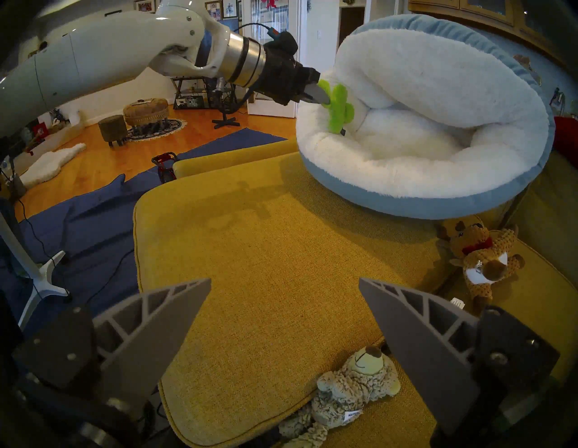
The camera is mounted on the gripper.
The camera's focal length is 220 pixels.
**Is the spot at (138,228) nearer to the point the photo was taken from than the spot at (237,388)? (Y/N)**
N.

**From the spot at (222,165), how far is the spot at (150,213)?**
12.7in.

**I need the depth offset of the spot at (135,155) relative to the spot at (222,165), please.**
64.1in.

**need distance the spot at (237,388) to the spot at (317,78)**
17.9in.

